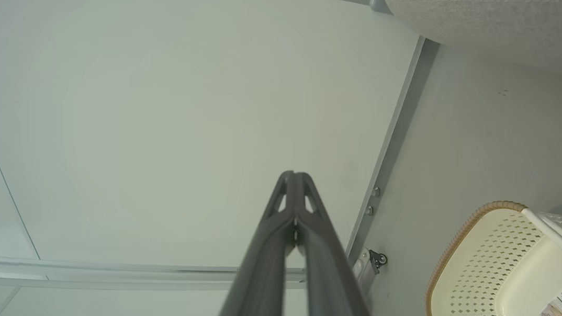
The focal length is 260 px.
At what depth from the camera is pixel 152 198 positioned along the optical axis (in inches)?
30.59

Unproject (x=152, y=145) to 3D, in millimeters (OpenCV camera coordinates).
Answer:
(-349, -33, 701)

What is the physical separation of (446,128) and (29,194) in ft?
3.856

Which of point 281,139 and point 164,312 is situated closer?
point 281,139

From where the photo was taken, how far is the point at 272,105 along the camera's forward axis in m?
0.712

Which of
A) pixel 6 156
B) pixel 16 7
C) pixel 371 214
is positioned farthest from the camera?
pixel 371 214

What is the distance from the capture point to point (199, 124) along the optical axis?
0.690 m

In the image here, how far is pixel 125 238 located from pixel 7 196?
1.114 ft

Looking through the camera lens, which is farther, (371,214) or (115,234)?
(371,214)

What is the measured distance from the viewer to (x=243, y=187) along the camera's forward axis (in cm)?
80.2

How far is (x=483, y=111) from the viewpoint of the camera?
0.545 meters

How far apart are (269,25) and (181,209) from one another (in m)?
0.592

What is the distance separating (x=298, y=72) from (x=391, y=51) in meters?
0.244

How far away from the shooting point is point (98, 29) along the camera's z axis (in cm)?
55.8

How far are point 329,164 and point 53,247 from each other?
944 millimetres

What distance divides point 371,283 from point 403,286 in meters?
0.217

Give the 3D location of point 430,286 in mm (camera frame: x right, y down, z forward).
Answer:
(271, 234, 452)

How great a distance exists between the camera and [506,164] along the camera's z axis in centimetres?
48.2

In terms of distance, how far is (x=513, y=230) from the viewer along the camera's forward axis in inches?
14.61

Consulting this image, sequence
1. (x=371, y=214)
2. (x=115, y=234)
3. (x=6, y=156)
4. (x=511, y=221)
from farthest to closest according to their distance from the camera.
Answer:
(x=371, y=214) → (x=115, y=234) → (x=6, y=156) → (x=511, y=221)

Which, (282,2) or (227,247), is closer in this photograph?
(282,2)

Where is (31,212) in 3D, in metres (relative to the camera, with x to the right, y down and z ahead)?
(-0.749, 0.164, 0.755)

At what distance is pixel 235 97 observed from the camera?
677 mm
